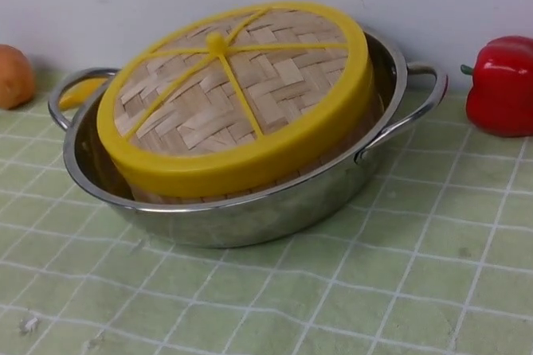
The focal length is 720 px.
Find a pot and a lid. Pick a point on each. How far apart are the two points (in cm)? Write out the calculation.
Pot: at (248, 220), depth: about 50.3 cm
Lid: at (238, 99), depth: about 52.7 cm
Offset across the image: about 9.0 cm
Depth offset = 52.7 - 50.3 = 2.4 cm
Total distance = sqrt(offset across the image^2 + depth offset^2) = sqrt(9.0^2 + 2.4^2) = 9.3 cm
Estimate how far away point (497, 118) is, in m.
0.577
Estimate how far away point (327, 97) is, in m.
0.517
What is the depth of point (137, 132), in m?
0.543
